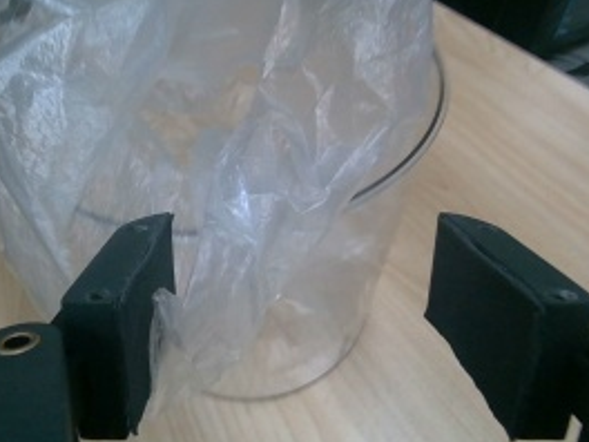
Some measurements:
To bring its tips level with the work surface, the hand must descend 170 millimetres.
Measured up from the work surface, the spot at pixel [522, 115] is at 0 millimetres.
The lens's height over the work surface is 261 millimetres.
